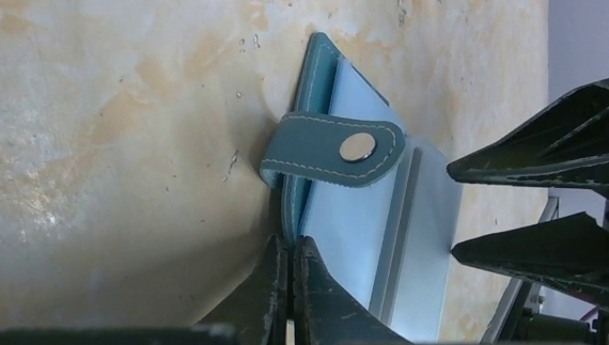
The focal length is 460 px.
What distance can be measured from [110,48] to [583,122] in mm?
213

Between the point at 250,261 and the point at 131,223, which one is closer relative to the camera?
the point at 131,223

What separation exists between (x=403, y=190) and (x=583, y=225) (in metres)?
0.106

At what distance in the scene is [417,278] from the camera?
0.220m

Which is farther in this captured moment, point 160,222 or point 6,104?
point 160,222

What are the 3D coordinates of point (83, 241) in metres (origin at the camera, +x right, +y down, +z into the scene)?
(-0.050, 0.016, 0.102)

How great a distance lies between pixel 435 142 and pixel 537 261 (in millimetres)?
89

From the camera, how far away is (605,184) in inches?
7.36

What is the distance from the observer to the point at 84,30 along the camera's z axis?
101 millimetres

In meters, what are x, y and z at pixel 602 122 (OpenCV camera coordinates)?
(0.131, -0.022, 0.207)

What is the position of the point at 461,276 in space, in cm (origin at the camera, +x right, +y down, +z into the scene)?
(11.3, 7.5, 33.5)

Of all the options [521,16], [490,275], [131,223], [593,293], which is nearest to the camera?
[131,223]

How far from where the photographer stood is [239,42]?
14.1 centimetres

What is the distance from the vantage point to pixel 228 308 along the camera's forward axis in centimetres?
8.7

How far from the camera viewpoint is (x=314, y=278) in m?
0.104

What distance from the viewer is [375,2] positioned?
211 millimetres

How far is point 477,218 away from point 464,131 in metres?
0.075

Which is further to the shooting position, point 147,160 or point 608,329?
point 608,329

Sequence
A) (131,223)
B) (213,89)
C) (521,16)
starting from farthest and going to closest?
(521,16), (213,89), (131,223)

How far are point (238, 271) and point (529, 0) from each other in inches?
18.83

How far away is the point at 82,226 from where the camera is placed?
101 mm

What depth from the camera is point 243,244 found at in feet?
0.474

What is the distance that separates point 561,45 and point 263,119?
644 millimetres
